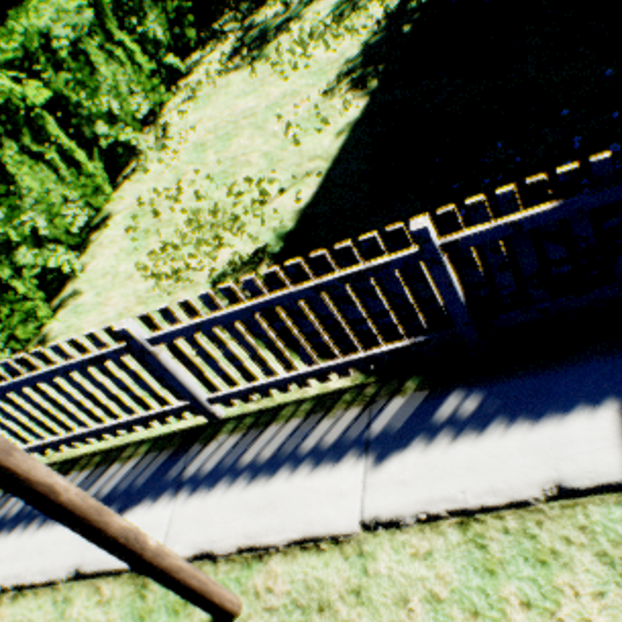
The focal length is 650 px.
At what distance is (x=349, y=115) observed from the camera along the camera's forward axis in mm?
9280

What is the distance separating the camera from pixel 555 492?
377 cm

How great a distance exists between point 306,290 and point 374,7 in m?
8.36

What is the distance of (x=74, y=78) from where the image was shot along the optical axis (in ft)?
36.0

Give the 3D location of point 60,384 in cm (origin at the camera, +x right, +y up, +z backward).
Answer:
(-220, -71, -608)

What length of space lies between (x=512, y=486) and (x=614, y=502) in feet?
2.11

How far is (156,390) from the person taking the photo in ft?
19.6

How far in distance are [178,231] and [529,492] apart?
6.59 meters

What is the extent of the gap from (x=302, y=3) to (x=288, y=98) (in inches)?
161

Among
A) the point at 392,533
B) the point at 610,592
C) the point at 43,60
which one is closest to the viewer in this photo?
the point at 610,592

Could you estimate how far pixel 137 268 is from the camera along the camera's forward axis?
30.0ft

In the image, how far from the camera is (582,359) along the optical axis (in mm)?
4389

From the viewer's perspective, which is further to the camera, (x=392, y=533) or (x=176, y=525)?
(x=176, y=525)

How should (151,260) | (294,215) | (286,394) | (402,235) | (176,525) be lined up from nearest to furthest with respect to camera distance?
1. (402,235)
2. (176,525)
3. (286,394)
4. (294,215)
5. (151,260)

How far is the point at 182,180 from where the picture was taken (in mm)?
10553

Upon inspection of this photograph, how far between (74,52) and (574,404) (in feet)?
33.1

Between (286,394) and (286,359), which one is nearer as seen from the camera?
(286,359)

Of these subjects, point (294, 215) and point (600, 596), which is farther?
point (294, 215)

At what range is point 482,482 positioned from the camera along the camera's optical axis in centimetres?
409

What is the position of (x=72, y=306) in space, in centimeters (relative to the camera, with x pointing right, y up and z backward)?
(-315, -3, -935)

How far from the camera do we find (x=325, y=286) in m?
4.81

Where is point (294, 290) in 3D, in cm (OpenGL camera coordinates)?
(-9, 11, -488)

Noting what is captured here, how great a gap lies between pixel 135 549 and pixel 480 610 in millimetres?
2020
